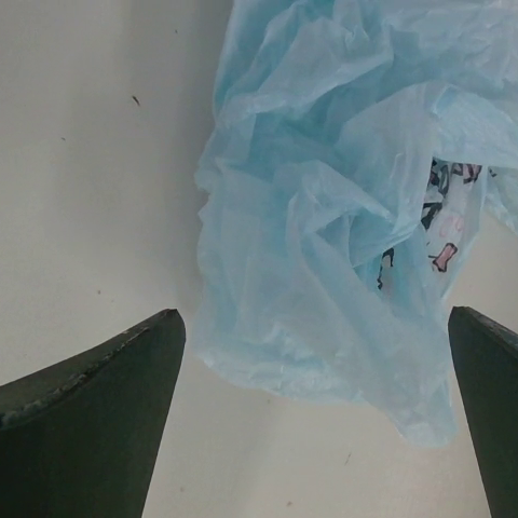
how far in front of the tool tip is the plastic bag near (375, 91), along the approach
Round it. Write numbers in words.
eleven centimetres
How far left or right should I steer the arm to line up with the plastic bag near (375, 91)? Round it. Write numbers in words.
three centimetres to the right
